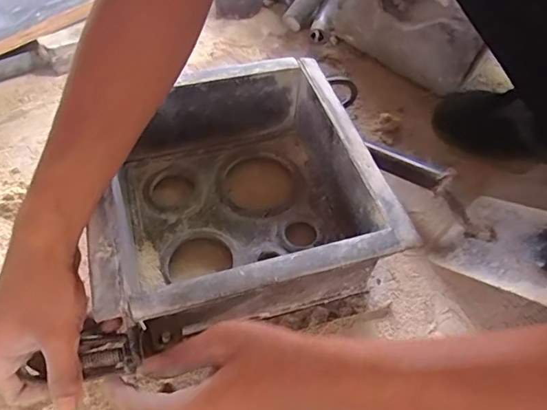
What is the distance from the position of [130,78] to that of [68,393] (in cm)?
23.0

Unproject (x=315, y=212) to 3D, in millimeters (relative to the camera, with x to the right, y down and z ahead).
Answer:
(43, 8, 459)

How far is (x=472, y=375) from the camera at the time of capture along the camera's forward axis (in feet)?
0.817

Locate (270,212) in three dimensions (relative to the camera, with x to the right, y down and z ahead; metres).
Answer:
(-0.004, 0.007, 0.459)

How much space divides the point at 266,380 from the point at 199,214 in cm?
22.3

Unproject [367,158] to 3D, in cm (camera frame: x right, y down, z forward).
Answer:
(8.1, -4.0, 38.9)

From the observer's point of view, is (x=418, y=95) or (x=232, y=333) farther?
(x=418, y=95)

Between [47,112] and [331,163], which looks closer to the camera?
[331,163]

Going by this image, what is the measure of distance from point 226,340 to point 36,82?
47.7 cm

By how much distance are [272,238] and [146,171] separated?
0.531 feet

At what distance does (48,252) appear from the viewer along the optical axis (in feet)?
0.992

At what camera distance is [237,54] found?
634mm

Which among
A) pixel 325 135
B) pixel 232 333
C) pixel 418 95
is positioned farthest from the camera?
pixel 418 95

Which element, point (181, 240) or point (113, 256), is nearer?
point (113, 256)

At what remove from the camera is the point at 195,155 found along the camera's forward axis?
0.498 meters

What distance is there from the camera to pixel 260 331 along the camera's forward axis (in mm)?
284

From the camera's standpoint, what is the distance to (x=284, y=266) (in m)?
0.321

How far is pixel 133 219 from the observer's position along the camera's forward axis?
0.442 meters

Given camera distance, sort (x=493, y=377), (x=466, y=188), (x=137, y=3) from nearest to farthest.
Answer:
(x=493, y=377) < (x=137, y=3) < (x=466, y=188)

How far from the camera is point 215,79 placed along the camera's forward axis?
0.439m

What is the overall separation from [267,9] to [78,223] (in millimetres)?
505

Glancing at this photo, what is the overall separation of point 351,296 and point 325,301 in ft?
0.083

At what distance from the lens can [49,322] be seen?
0.983ft
